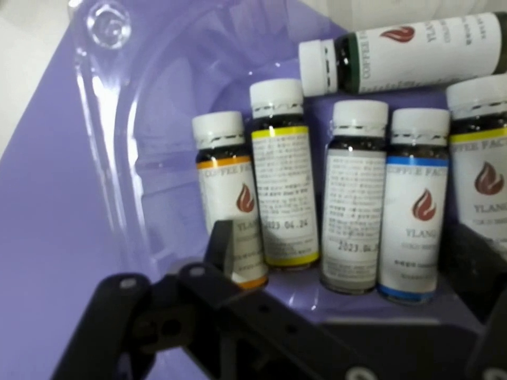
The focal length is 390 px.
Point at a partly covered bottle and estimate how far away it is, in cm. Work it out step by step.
Position in the image: (448, 50)
Opposite edges: (405, 24), (413, 86)
Size in pixels = √((413 − 405)² + (86 − 24)²) = 63 px
True size ≈ 2.4 cm
Distance = focal length × true size ÷ size in pixels = 390 × 2.4 ÷ 63 = 14.9 cm
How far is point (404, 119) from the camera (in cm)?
15.3
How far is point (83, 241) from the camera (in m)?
0.202
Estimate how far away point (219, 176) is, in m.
0.163
